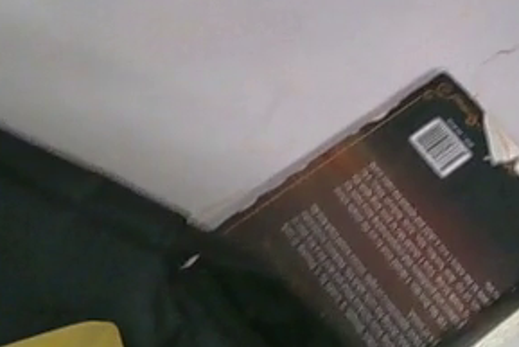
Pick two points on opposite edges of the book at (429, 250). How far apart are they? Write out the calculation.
Physical size ~ 14.1 cm
Edges: (327, 145), (507, 331)
Size in pixels = sqrt((507 - 327)**2 + (331 - 145)**2) = 259 px
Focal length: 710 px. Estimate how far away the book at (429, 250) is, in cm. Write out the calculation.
Depth = focal length * physical size / size in pixels = 710 * 14.1 / 259 = 38.7 cm
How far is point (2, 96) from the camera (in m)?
0.410
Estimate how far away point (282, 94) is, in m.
0.431
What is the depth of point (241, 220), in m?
0.390
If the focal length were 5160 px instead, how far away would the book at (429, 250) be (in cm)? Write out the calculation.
Depth = focal length * physical size / size in pixels = 5160 * 14.1 / 259 = 280.9 cm
